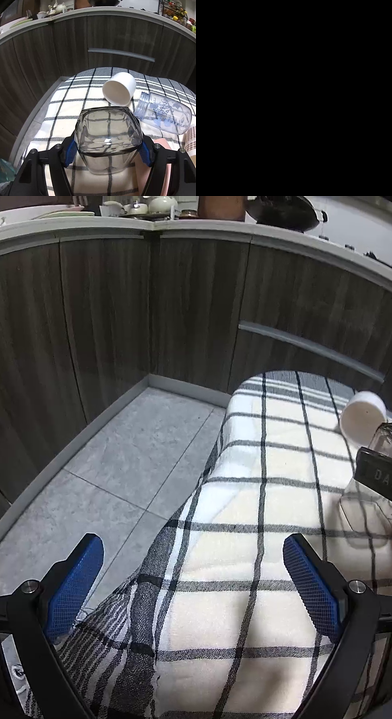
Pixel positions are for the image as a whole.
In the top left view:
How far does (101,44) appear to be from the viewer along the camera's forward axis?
693 millimetres

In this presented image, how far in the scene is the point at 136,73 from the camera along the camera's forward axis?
0.332 m

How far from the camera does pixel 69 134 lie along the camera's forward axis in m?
0.169

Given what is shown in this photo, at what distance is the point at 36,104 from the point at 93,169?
0.900m

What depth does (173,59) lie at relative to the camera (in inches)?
21.33

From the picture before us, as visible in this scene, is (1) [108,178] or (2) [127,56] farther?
(2) [127,56]

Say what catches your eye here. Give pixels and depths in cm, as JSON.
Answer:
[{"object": "checked cloth", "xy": [57, 114], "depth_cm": 20.4}]

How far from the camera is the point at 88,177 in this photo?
110 mm

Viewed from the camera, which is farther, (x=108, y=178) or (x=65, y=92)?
(x=65, y=92)

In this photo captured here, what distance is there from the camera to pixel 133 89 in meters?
0.192

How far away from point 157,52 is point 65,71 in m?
0.966

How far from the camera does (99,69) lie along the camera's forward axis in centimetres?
34.8

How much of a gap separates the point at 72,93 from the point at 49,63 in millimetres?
796

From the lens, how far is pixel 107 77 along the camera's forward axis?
0.306 meters

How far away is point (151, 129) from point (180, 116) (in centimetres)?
7.1

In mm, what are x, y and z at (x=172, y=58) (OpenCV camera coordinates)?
(614, -356, 548)

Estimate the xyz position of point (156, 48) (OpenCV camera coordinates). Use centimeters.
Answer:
(45.5, -41.2, 55.7)

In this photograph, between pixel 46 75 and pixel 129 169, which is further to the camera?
pixel 46 75
